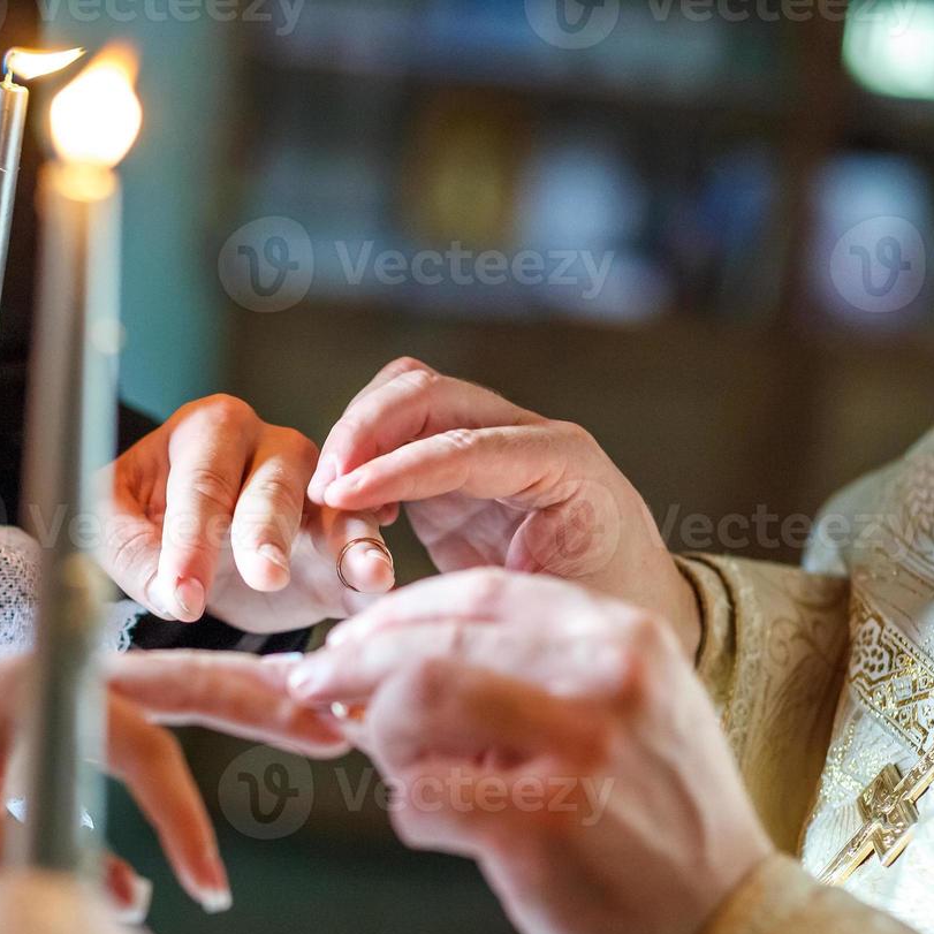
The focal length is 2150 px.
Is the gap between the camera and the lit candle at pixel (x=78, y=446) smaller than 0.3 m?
No.
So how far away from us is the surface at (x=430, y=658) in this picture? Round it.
About 0.70 m.
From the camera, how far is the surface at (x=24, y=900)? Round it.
About 0.56 m.
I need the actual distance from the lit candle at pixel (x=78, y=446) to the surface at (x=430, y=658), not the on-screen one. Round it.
About 0.19 m.
